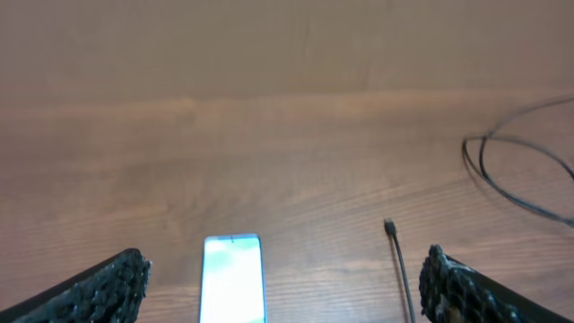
Question: State the up/down offset of the phone from the gripper's pointing line in the gripper's own frame. In millimetres, please. A rough figure will do. Use a full sentence.
Answer: Viewed through the wrist-mounted camera, the phone is displaced vertically from the gripper's boresight by 213 millimeters down.

Question: Is the tool tip left of the phone?
Answer: no

Question: Does the TCP fall short of the phone after 100 millimeters along its heading?
Answer: yes

